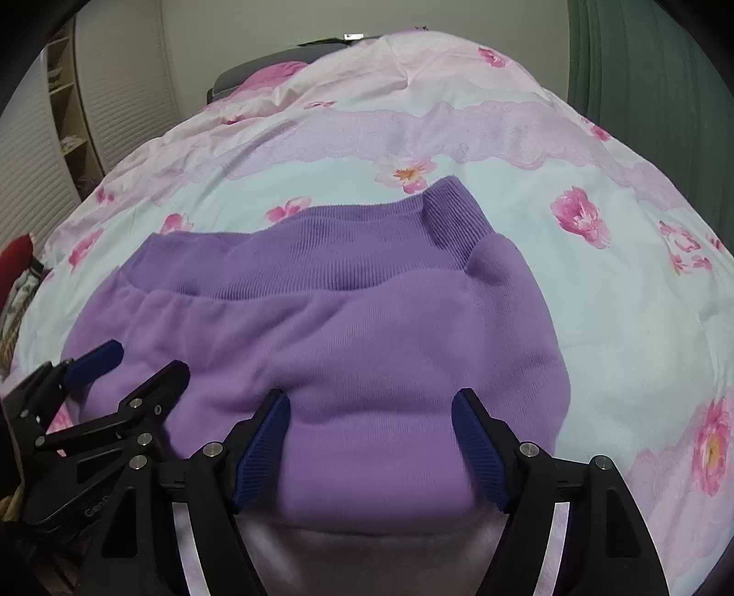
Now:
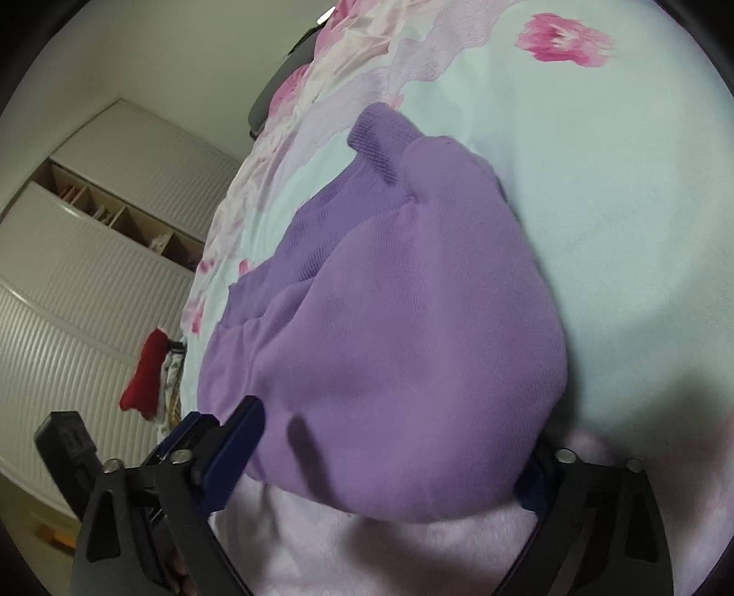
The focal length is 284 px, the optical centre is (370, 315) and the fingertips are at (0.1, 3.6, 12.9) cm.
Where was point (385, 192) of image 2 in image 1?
[431, 248]
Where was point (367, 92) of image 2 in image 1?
[394, 135]
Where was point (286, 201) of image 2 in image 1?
[271, 184]
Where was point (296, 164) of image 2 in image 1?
[292, 156]
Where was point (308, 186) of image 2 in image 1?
[308, 187]
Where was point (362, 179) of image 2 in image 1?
[406, 224]
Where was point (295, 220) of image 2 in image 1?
[311, 216]
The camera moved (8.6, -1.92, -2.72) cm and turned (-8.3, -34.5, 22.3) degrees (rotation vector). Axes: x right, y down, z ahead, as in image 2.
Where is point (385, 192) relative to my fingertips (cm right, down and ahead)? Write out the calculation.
In image 1: (431, 248)
Lens distortion: small
With the camera's turn undone = (431, 248) rotated by (8.3, 34.5, -22.3) degrees = (614, 97)
Disparity in x = 614 - 385 = 229 px
Pixels from centre = 614 - 370 = 244 px
Depth = (focal length * move right - pixels from centre * move ahead) / disparity = (284 * 8.6 - 244 * (-2.72)) / 229 = (2442.4 - (-663.68)) / 229 = 3106.08 / 229 = 13.6 cm
Right of the camera ≈ 0.8 cm
Down from the camera ≈ -6.3 cm
Offset = (right, down, depth) - fingertips = (0.8, -6.3, 13.6) - (0.1, 3.6, 12.9) = (0.7, -9.9, 0.7) cm
Would the fingertips close on that exact spot? no
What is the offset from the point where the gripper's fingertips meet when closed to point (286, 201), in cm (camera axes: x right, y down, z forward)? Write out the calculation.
In image 1: (271, 184)
Lens distortion: too large to triangulate
Depth ≈ 26.0 cm
Right of the camera ≈ -8.4 cm
Down from the camera ≈ -11.5 cm
Offset = (right, down, depth) - fingertips = (-8.4, -11.5, 26.0) - (0.1, 3.6, 12.9) = (-8.5, -15.1, 13.1) cm
Would the fingertips close on that exact spot? no
